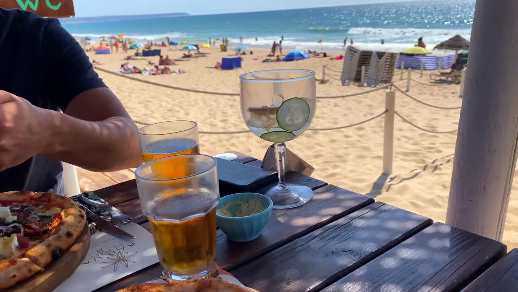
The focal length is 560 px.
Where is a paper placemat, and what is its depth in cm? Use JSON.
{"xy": [112, 258], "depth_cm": 61.8}
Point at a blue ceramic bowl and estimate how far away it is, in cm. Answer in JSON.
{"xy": [243, 215], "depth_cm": 69.3}
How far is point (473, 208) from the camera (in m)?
1.04
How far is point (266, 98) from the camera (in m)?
0.73
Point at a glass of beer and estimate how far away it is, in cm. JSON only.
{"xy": [181, 213], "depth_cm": 55.7}
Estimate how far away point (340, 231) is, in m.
0.68
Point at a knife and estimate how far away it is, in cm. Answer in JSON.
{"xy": [105, 224], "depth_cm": 68.3}
